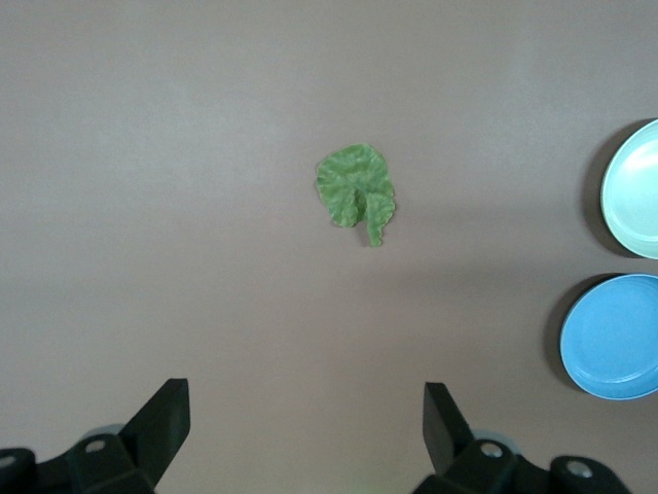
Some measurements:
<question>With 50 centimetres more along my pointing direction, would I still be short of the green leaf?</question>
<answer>no</answer>
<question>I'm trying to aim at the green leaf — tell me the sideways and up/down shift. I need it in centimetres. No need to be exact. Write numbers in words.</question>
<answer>four centimetres right; twelve centimetres up</answer>
